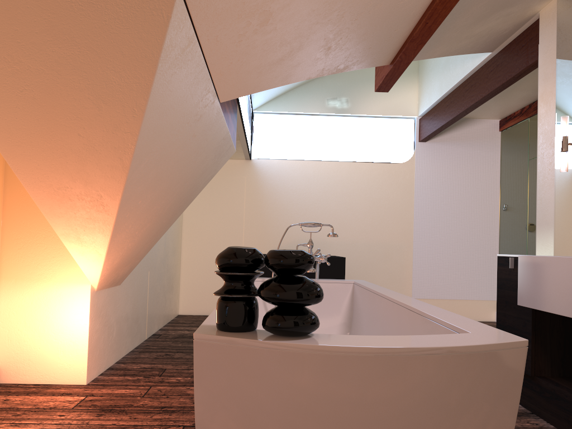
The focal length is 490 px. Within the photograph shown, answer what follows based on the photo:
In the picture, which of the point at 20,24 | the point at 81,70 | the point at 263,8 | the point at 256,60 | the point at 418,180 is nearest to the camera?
the point at 20,24

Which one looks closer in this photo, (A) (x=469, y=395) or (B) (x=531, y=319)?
(A) (x=469, y=395)

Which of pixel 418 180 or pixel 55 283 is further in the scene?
pixel 418 180

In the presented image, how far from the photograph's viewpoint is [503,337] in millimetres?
1218

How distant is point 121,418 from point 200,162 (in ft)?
4.79

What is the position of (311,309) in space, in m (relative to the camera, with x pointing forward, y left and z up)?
(3.08, -0.16, -0.47)

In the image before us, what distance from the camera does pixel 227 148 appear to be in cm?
330

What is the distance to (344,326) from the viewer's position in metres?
3.06

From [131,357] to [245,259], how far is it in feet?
9.49

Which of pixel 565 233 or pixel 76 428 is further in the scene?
pixel 565 233

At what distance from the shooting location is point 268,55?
2.16 m

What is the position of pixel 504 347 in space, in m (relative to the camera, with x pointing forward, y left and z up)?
(1.15, -0.51, -0.26)

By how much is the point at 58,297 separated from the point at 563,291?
2.72m

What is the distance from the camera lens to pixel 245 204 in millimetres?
6035

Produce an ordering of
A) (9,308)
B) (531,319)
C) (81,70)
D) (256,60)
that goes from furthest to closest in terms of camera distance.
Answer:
(9,308) → (531,319) → (256,60) → (81,70)

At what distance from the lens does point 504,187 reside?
19.8ft

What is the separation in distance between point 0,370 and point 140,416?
3.60 ft

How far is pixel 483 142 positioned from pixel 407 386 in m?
5.74

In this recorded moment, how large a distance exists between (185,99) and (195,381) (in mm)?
1212

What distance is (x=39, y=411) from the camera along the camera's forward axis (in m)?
2.50

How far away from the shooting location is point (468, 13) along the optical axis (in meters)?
2.87

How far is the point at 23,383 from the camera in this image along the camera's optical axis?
2964 millimetres

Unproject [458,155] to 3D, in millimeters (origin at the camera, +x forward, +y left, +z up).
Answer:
(6150, -2141, 985)
